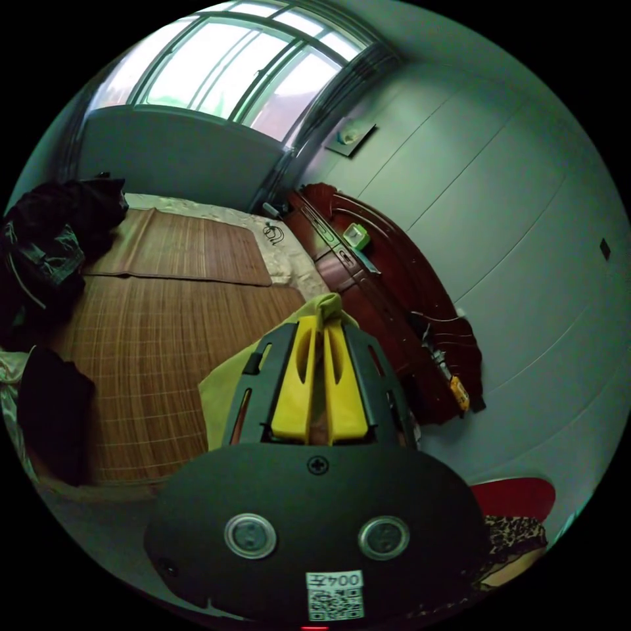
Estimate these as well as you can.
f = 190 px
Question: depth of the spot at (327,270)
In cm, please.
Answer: Roughly 162.1 cm from the viewpoint.

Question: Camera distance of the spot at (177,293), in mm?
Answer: It's roughly 778 mm from the lens.

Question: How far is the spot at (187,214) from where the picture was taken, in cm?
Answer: Its depth is about 119.3 cm.

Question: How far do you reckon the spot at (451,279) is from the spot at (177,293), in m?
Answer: approx 1.769 m

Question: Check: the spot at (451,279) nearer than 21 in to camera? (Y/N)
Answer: N

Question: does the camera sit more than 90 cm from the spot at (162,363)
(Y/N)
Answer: N

